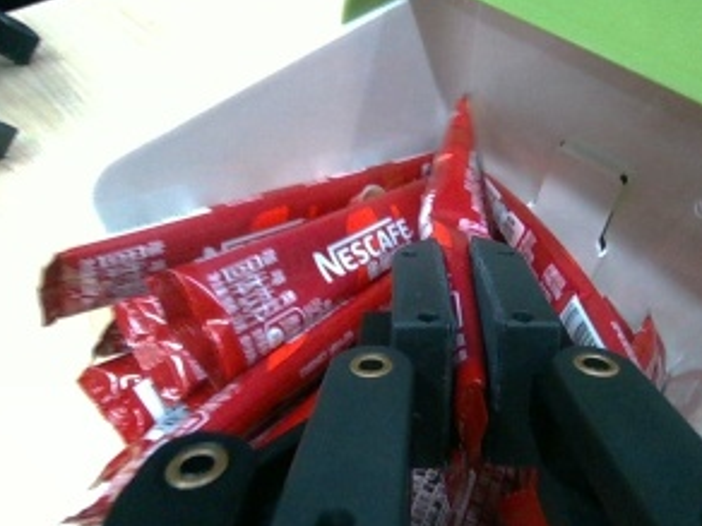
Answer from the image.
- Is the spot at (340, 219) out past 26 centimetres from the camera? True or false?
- False
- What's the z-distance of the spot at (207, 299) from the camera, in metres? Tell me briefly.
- The camera sees the spot at (207, 299) at a depth of 0.111 metres.
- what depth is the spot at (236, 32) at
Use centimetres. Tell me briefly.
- Along the camera's viewing axis, the spot at (236, 32) is 37.9 centimetres out.
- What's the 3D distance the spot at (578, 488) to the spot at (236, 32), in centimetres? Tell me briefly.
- Measured in 3D, the distance from the spot at (578, 488) to the spot at (236, 32) is 38.5 centimetres.
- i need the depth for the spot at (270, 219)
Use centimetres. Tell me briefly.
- Measured from the camera, the spot at (270, 219) is 15.4 centimetres away.
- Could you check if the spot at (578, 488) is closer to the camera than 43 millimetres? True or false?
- False
